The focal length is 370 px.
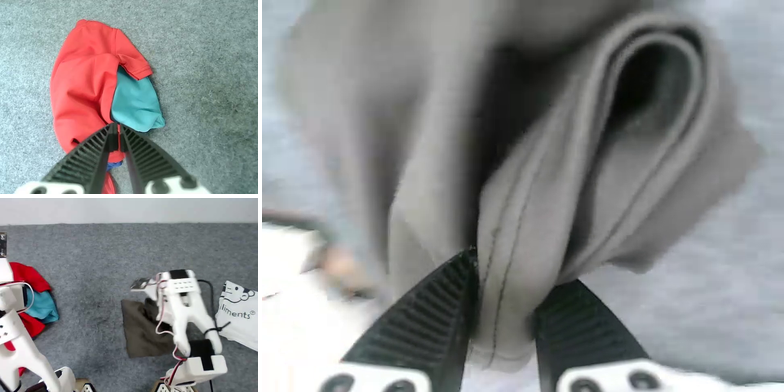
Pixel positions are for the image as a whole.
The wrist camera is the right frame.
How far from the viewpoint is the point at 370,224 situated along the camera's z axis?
0.18 metres

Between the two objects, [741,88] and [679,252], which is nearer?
[741,88]

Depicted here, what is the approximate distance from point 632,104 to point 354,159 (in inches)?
4.78

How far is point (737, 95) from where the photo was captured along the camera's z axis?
13.1cm

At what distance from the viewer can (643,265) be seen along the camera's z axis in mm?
178

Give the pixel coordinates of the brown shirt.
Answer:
(588, 188)

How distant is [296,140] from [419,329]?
138 mm

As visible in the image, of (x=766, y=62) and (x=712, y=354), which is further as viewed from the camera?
(x=712, y=354)

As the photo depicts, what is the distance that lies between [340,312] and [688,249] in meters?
0.20

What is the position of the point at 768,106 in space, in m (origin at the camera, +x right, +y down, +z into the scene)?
(0.085, -0.032, 0.131)

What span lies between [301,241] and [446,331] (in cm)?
15.3

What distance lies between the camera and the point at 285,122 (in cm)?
17.5

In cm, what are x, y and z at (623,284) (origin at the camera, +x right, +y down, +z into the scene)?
(4.7, 4.5, 18.8)

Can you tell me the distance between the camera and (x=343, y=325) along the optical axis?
0.23 m

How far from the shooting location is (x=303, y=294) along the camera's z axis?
21.7cm

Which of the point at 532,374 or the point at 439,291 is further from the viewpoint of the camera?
the point at 532,374

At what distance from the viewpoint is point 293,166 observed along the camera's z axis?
188mm

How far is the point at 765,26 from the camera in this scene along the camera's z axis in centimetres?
11.8
